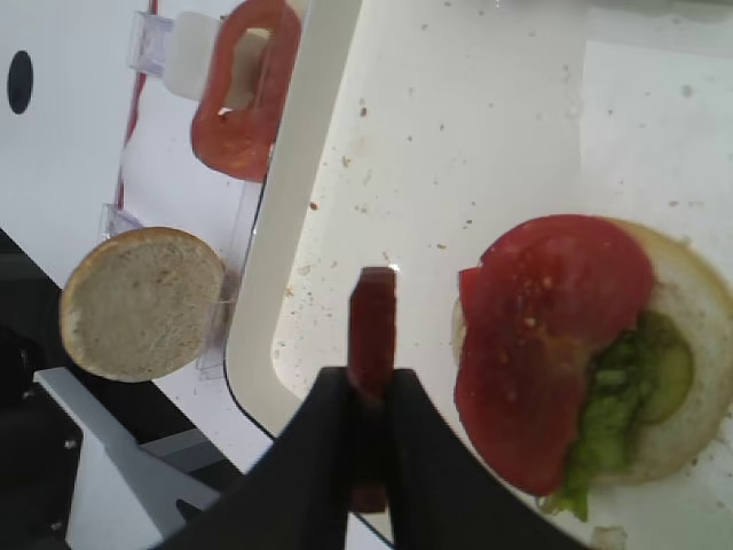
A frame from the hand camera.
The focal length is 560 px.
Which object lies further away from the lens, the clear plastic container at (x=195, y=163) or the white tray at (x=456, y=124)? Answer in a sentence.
The clear plastic container lies farther out.

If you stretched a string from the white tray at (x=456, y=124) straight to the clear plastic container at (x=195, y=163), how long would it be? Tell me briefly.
About 18.6 cm apart.

